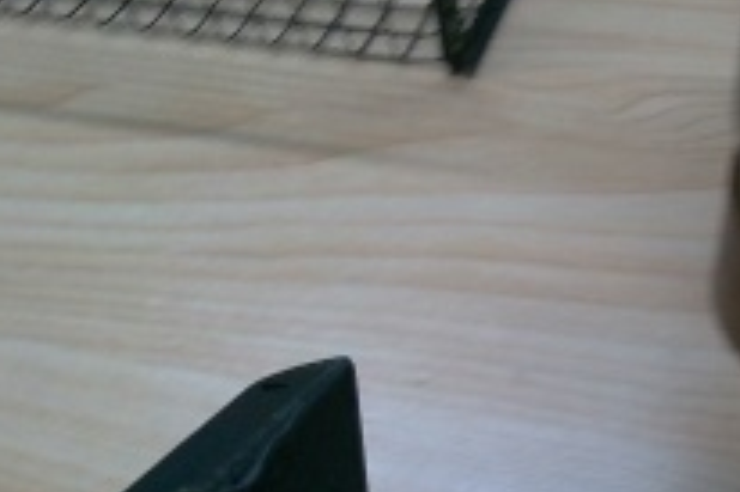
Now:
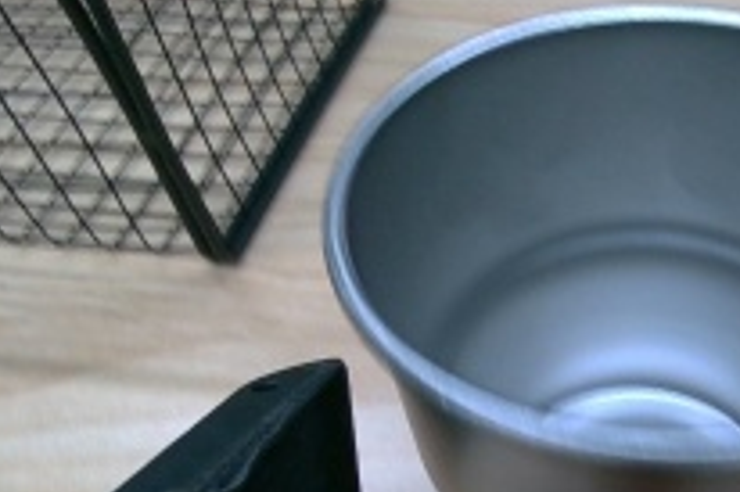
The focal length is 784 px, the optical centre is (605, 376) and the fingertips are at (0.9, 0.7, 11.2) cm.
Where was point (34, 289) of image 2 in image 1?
[290, 86]
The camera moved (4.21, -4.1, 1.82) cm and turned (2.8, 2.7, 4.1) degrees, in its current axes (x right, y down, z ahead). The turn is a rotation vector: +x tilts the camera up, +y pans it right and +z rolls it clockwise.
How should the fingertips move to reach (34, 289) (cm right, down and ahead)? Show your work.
In image 1: (290, 86)
Lens distortion: small
Without the rotation = (290, 86) rotated by (-2.8, -2.7, -4.1) degrees = (233, 148)
Disparity in x = 233 - 34 = 199 px
Pixels from centre = 233 - 605 = -372 px
Depth = (focal length * move right - pixels from centre * move ahead) / disparity = (784 * 4.21 - (-372) * 1.82) / 199 = (3300.64 - (-677.04)) / 199 = 3977.68 / 199 = 20.0 cm
Right of the camera ~ -14.8 cm
Down from the camera ~ -2.3 cm
Offset = (right, down, depth) - fingertips = (-14.8, -2.3, 20.0) - (0.9, 0.7, 11.2) = (-15.7, -3.0, 8.8) cm
If I closed now, would that point be between the fingertips? no
